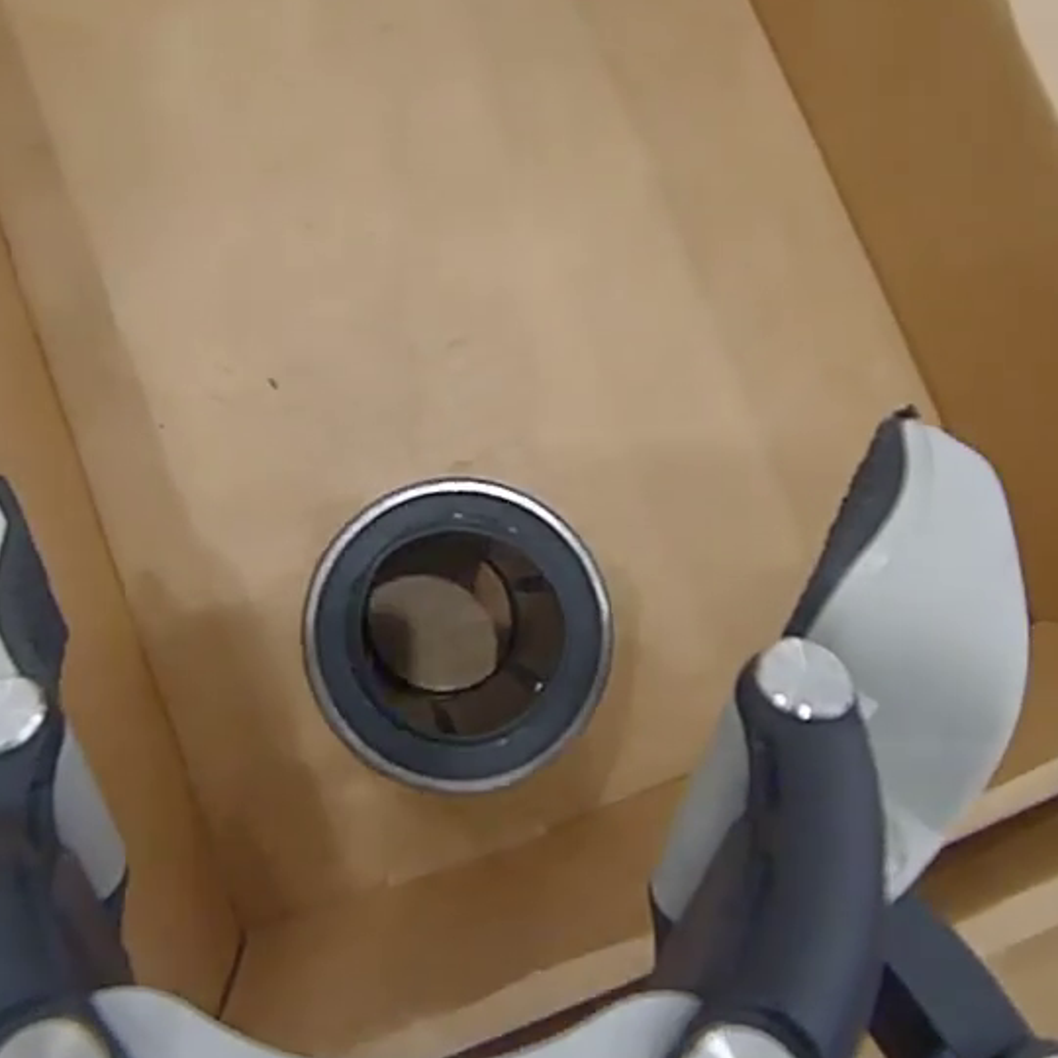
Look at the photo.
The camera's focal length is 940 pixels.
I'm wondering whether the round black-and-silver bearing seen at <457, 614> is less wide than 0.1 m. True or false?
True
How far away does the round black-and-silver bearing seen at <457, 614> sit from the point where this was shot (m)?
Roughly 0.214 m
